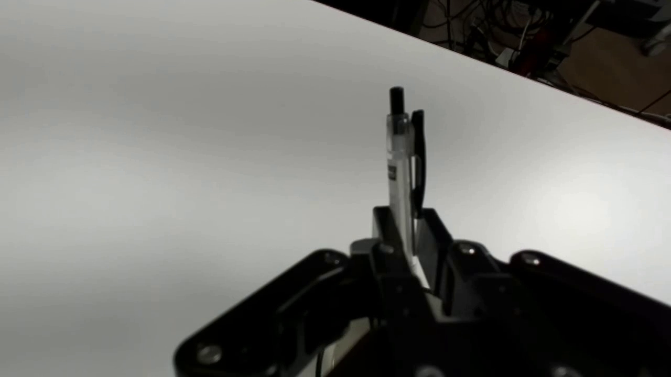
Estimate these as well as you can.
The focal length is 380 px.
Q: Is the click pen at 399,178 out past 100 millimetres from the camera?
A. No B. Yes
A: B
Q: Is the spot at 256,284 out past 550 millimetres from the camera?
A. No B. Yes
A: A
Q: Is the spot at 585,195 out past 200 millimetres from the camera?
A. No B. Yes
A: B
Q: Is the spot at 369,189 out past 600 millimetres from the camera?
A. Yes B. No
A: B
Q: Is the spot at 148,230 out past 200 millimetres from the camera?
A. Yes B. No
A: A
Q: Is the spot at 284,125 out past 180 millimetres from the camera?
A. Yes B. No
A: A
